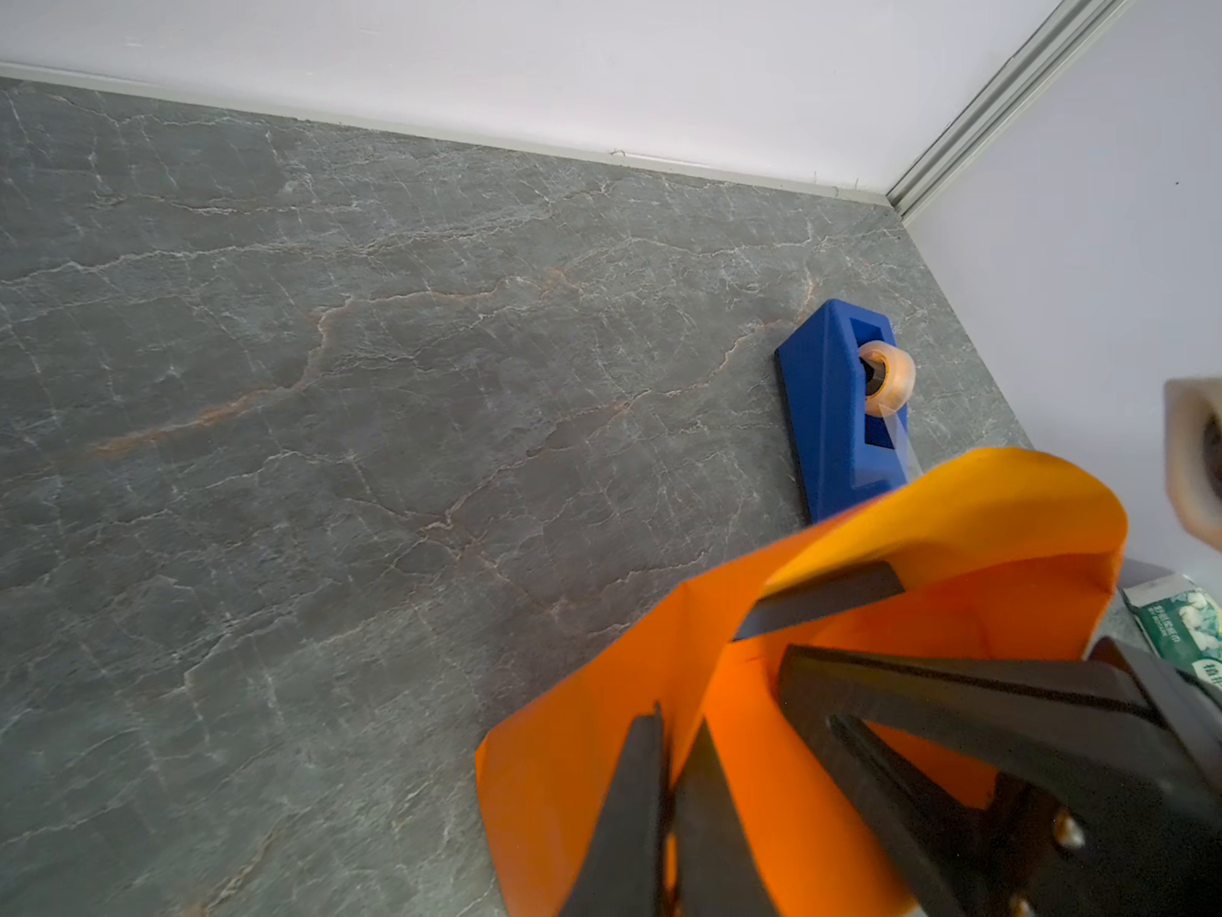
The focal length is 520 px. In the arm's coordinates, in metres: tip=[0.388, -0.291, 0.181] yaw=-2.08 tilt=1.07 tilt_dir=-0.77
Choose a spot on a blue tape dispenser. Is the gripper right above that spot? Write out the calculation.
Blue tape dispenser: pixel (829, 406)
Spot straight below the gripper: (575, 760)
Offset right in the image: about 0.185 m
Offset up in the image: about 0.202 m
Image right, in the arm's axes = (cos(yaw), sin(yaw)) = (cos(-2.08), sin(-2.08)) = (-0.487, -0.873)
Image up, in the arm's axes = (-sin(yaw), cos(yaw)) = (0.873, -0.487)
Move = offset right * image right + offset up * image up = 0.185 * (-0.487, -0.873) + 0.202 * (0.873, -0.487) = (0.086, -0.260) m
New position = tip + move = (0.388, -0.291) + (0.086, -0.260) = (0.474, -0.551) m
Distance to move = sqrt(0.086^2 + (-0.260)^2) = 0.274 m
Lined up (within 0.02 m)? 0.274 >= 0.02, so no
